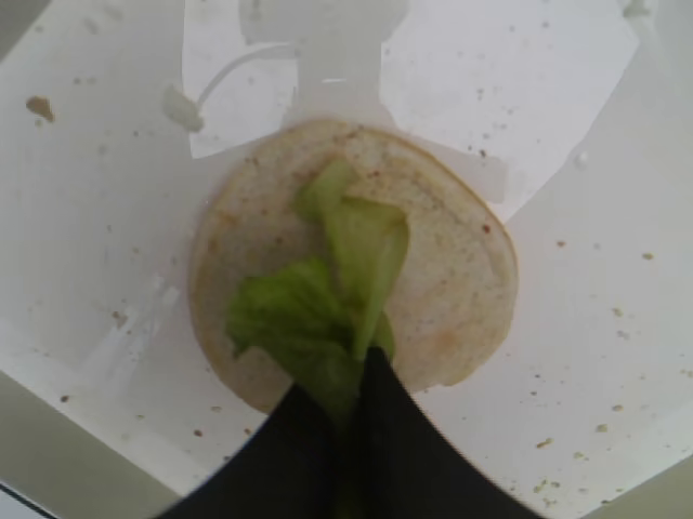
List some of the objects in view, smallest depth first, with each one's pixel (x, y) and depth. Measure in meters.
brown food crumb: [39, 106], 0.136 m
round flour tortilla: [450, 305], 0.146 m

